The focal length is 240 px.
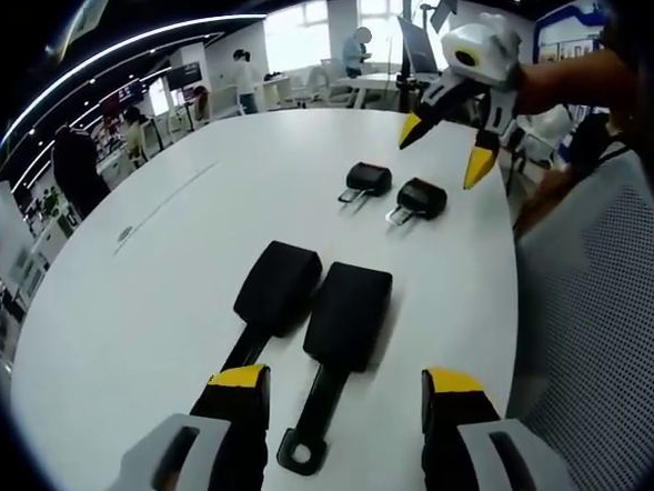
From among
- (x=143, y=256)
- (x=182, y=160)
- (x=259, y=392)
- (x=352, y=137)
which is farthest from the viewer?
(x=182, y=160)

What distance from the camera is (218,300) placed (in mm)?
211

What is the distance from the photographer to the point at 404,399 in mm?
135

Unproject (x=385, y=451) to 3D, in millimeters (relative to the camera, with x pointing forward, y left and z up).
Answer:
(109, -37, -139)

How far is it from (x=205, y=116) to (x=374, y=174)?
2842mm

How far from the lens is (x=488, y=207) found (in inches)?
10.43

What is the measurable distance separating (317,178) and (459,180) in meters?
0.220

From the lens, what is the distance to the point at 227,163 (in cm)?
43.6

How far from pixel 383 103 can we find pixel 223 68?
2854mm

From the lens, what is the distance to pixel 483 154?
0.184m

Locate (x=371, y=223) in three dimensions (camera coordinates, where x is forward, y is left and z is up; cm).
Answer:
(26.0, -5.0, 2.4)

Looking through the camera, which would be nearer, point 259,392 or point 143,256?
point 259,392

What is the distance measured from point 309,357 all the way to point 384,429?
80 mm

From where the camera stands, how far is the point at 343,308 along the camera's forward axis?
162mm

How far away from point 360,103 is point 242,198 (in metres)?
1.974

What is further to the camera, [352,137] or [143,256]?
[352,137]

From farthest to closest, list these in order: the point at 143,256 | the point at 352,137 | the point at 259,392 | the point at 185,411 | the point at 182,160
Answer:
the point at 182,160 → the point at 352,137 → the point at 143,256 → the point at 185,411 → the point at 259,392

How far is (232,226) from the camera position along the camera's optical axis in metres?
0.286

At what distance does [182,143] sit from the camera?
0.668m

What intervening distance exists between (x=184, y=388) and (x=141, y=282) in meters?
0.168

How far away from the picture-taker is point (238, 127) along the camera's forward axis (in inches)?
25.80

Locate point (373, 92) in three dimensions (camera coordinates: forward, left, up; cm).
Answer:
(208.1, -46.6, 162.9)

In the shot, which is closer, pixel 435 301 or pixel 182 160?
pixel 435 301
